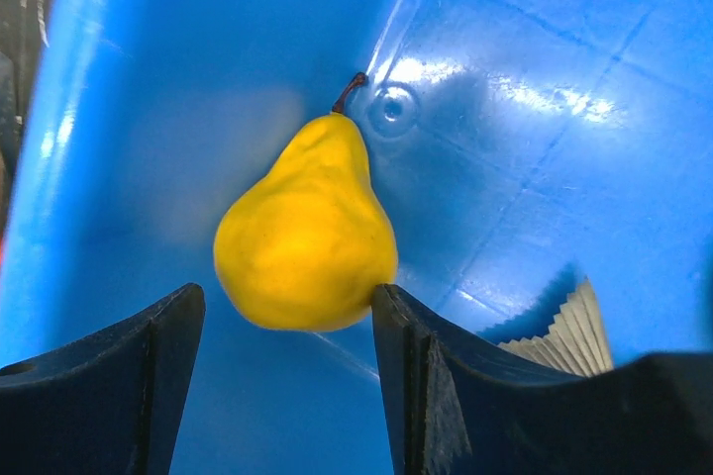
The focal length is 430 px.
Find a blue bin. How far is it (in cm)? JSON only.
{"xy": [59, 198], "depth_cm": 9.6}
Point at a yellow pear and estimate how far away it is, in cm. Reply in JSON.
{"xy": [306, 248], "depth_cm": 13.7}
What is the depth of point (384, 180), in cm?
19.4
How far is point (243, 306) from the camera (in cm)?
14.7
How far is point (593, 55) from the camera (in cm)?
15.8
